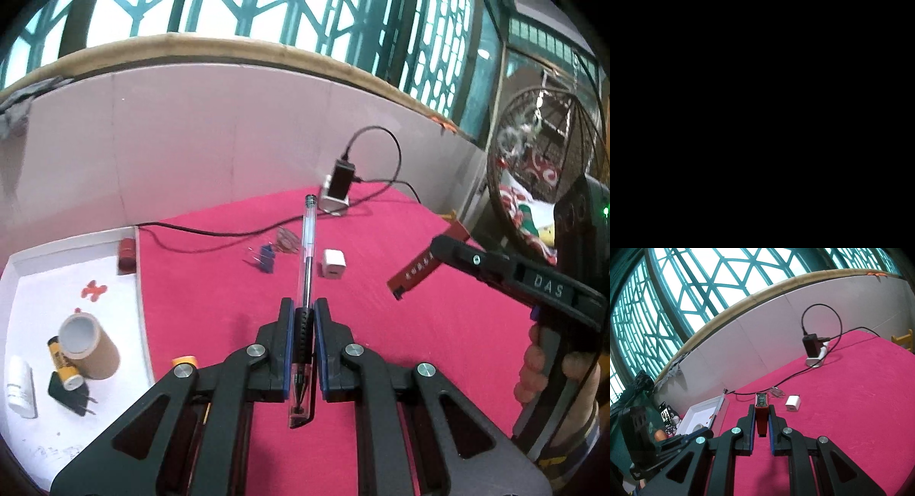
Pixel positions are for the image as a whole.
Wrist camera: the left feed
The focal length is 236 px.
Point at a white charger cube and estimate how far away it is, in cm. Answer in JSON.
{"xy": [333, 263], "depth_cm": 29.7}
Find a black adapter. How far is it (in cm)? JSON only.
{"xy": [341, 183], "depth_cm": 41.2}
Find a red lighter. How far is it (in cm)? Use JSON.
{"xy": [421, 269], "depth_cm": 16.7}
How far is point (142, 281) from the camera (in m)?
0.240
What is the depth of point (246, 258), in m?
0.310
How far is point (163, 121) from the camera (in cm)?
25.6
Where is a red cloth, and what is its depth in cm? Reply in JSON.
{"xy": [381, 305], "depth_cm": 28.6}
